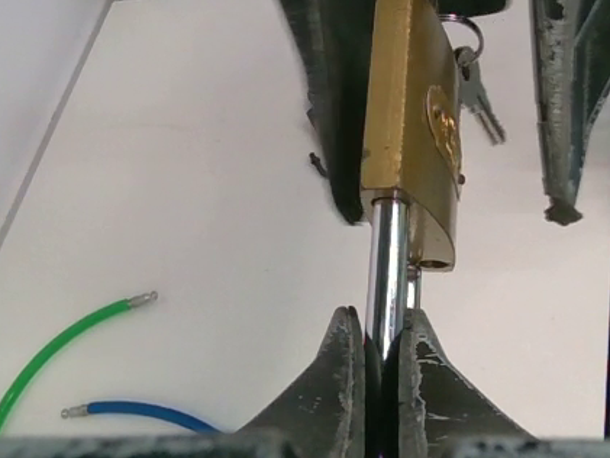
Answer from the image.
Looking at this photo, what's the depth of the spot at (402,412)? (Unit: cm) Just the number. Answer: 8.5
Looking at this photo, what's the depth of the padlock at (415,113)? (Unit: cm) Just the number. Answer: 13.2
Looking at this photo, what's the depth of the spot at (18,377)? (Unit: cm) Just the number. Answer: 70.7
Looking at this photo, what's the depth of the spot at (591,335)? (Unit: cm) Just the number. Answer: 48.4
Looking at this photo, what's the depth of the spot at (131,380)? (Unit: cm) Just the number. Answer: 65.0
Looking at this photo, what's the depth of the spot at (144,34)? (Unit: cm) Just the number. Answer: 90.5
